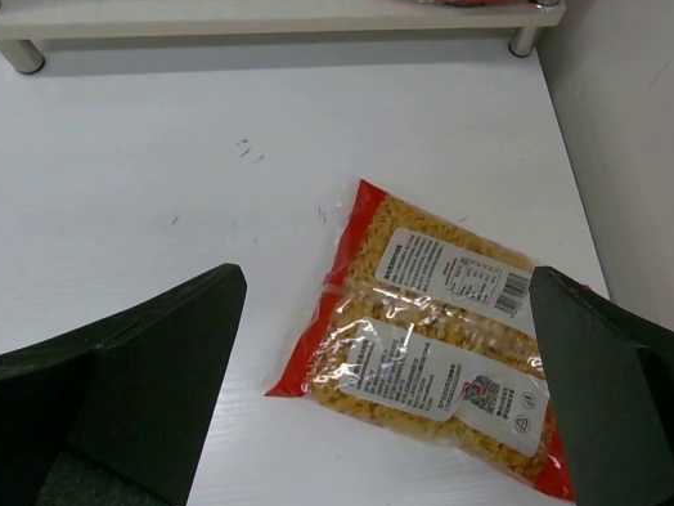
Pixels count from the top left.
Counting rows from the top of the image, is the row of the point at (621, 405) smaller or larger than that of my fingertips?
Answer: Larger.
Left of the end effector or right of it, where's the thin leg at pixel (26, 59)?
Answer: Left.
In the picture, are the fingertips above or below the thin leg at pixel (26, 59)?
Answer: Below.
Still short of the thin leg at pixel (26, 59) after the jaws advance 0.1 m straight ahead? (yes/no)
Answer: Yes.
